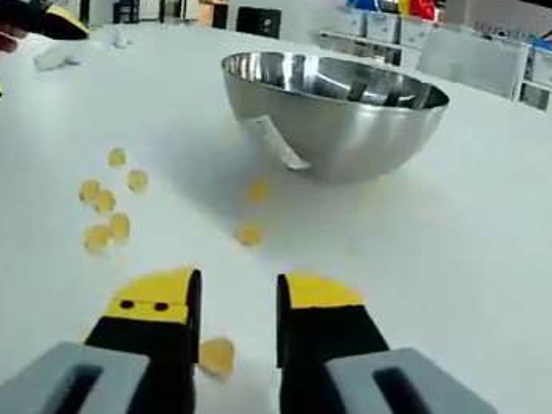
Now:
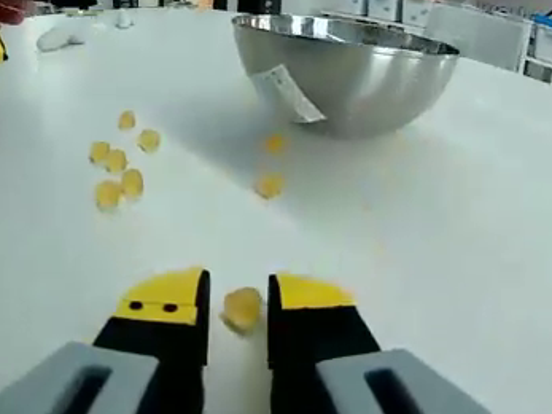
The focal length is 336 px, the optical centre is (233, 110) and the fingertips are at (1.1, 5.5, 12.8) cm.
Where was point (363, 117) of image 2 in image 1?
[349, 166]
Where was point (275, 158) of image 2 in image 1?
[260, 205]
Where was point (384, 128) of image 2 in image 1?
[371, 174]
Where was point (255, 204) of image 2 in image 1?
[236, 251]
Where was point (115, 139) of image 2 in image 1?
[105, 177]
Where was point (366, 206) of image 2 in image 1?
[351, 251]
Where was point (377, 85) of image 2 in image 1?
[363, 138]
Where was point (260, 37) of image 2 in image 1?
[247, 86]
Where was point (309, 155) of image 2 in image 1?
[295, 200]
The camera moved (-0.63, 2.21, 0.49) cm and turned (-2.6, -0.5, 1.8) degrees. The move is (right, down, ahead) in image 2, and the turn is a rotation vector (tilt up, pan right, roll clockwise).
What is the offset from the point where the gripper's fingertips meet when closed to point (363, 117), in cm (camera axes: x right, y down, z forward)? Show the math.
In image 1: (349, 166)
Lens distortion: too large to triangulate
Depth ~ 21.6 cm
Right of the camera ~ 8.8 cm
Down from the camera ~ 0.5 cm
From the fingertips = (right, down, depth) - fingertips = (8.8, 0.5, 21.6) - (1.1, 5.5, 12.8) = (7.7, -5.0, 8.8) cm
Is that point where the fingertips would close? no
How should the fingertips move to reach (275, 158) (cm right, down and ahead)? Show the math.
In image 1: (260, 205)
Lens distortion: too large to triangulate
Depth ~ 23.7 cm
Right of the camera = (x - centre x) * depth / focal length = (275 - 233) * 23.7 / 336 = 3.0 cm
Down from the camera = (y - centre y) * depth / focal length = (158 - 110) * 23.7 / 336 = 3.4 cm
From the fingertips = (right, down, depth) - fingertips = (3.0, 3.4, 23.7) - (1.1, 5.5, 12.8) = (1.9, -2.1, 10.9) cm
Is that point where the fingertips would close? no
